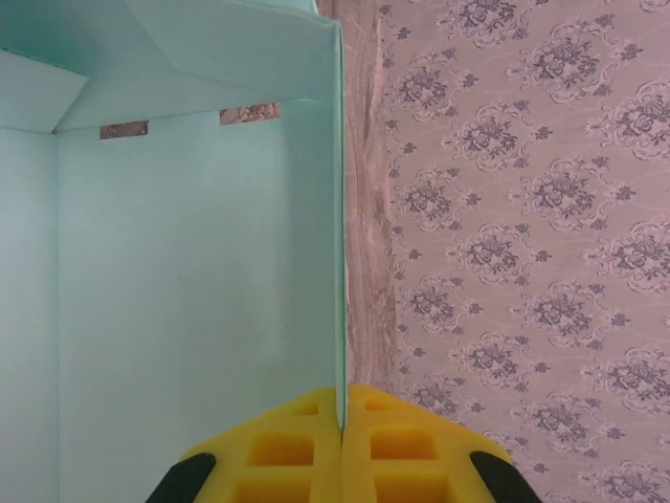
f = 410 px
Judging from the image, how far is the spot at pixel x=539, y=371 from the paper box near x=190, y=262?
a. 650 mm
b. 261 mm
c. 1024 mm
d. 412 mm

d.

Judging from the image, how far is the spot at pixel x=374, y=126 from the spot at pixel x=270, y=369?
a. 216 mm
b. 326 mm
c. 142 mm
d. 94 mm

b.

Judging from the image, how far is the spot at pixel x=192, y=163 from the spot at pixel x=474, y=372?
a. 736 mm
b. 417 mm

b.

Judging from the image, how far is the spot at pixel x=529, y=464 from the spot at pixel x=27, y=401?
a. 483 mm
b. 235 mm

a.

